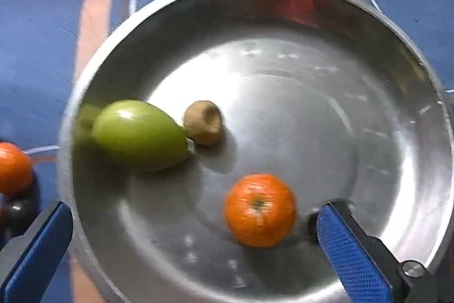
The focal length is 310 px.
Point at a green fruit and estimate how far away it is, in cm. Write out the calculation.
Pixel: (142, 138)
Endpoints: (107, 105), (171, 165)
Size in pixels = sqrt((171 - 107)^2 + (165 - 105)^2) = 88 px
Real size ≈ 4.9 cm
Depth = focal length * real size / size in pixels = 310 * 4.9 / 88 = 17.3 cm
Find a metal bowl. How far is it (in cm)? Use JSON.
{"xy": [330, 101], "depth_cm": 18.8}
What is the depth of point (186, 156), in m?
0.176
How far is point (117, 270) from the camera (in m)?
0.140
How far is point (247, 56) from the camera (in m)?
0.210
